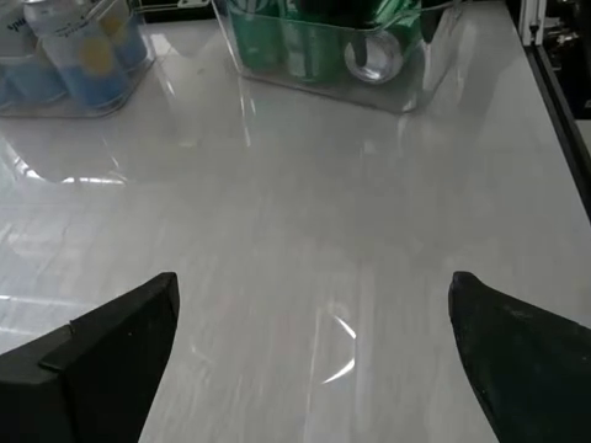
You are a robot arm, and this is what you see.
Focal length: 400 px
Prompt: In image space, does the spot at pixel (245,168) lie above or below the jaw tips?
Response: above

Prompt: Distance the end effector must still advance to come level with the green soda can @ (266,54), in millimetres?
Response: approximately 392mm

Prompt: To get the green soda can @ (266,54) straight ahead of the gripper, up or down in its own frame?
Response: up

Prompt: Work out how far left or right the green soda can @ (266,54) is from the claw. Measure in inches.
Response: left 1.0in

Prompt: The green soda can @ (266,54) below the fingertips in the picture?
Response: no

